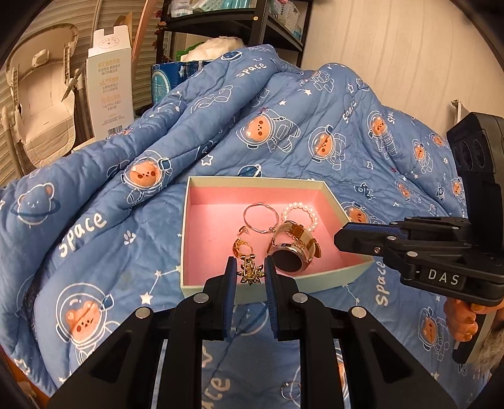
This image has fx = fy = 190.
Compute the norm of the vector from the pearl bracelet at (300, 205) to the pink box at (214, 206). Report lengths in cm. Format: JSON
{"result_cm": 13.0}

